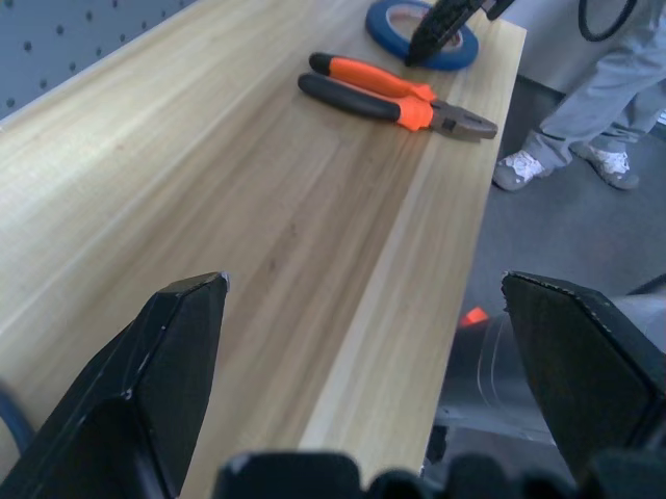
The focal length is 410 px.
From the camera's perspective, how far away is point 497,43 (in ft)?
1.46

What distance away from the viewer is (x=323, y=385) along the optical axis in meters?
0.20

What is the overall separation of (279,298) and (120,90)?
7.26 inches

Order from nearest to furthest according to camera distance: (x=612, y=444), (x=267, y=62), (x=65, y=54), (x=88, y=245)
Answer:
(x=612, y=444), (x=88, y=245), (x=65, y=54), (x=267, y=62)

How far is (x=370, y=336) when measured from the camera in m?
0.22

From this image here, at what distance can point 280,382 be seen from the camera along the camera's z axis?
0.19m

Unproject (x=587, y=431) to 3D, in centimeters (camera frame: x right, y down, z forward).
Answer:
(4.4, 3.2, 7.0)

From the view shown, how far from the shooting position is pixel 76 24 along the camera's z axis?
257 mm

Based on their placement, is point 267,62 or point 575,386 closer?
point 575,386

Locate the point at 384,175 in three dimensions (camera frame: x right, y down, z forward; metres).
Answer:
(0.036, -0.053, 0.289)

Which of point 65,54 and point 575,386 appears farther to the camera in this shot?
point 65,54

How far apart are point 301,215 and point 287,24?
222mm

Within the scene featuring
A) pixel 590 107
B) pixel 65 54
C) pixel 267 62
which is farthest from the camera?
pixel 590 107

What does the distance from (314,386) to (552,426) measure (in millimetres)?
131

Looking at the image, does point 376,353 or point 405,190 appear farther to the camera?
point 405,190

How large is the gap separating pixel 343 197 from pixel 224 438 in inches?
6.21

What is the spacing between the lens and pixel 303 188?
10.33 inches

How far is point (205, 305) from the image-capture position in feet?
0.28

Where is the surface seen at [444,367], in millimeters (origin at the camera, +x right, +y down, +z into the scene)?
(60, 63, 220)

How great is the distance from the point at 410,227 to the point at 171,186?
149 millimetres

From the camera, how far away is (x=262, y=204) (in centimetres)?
24.7

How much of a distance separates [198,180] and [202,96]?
0.08 meters

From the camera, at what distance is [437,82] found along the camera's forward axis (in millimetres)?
375
